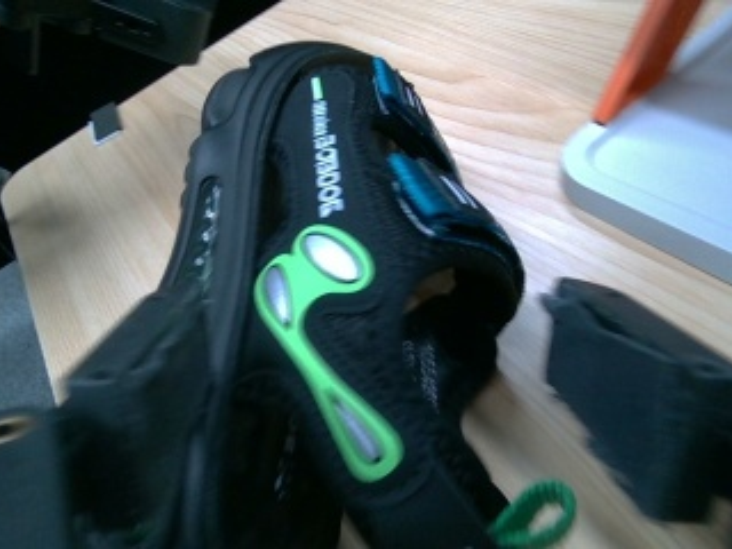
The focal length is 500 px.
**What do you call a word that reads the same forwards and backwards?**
It is called a palindrome.

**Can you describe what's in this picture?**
A black sandal with bright green trim and blue-edged straps lies on a light wood-grain surface, with dark gripper parts at the edges and a pale object with an orange piece at the upper right.

**Please compute the straight-line distance between the spot at (378, 341) and the spot at (179, 161). (in centimeters)**
25.2

**camera to the black sandal at (335, 284) distance pls
(in centimeters)**
8.9

**Quick sanity check: the spot at (662, 401) more than 4 centimeters out from the camera?**
yes

**how far between the spot at (85, 213) and the black sandal at (335, 284)
(in centimeters)**
25.8

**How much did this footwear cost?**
I can't tell what it cost from the photo.

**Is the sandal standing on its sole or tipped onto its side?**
The sandal is tipped onto its side.

